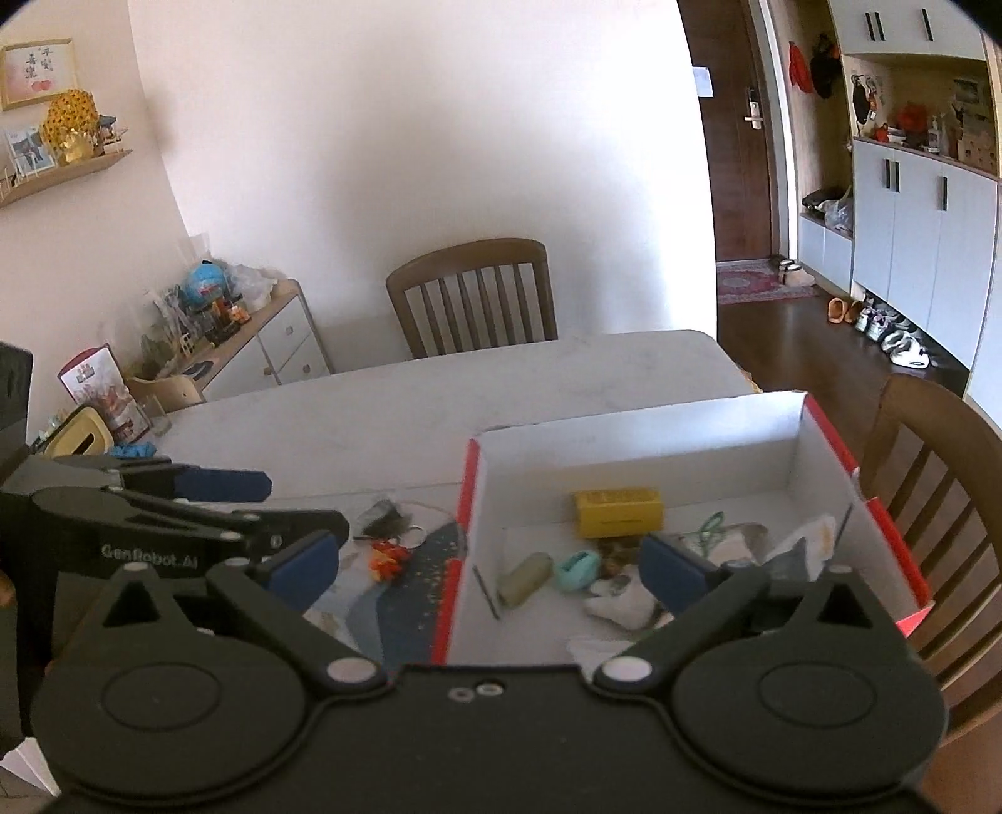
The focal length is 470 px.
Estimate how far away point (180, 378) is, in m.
0.84
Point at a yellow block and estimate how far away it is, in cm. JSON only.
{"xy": [607, 513], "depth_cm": 35.9}
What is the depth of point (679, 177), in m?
1.10
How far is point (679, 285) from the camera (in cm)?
130.0
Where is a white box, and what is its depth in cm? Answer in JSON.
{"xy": [767, 459], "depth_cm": 35.1}
